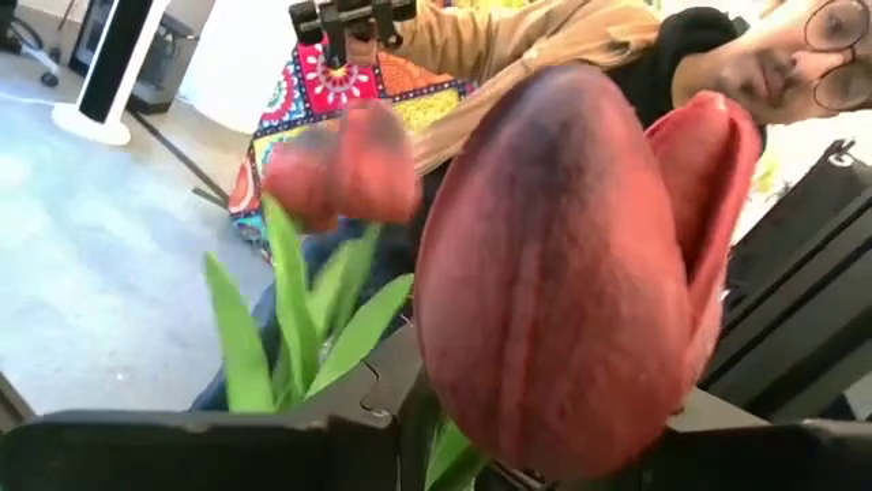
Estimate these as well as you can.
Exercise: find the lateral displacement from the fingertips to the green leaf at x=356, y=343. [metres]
I'd say 0.044 m left.
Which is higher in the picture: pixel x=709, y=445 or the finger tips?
The finger tips are higher in the picture.
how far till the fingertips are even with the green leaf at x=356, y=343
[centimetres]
5.8 cm more.
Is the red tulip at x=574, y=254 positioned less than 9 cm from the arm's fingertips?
yes
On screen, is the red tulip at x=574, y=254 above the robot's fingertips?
Yes.
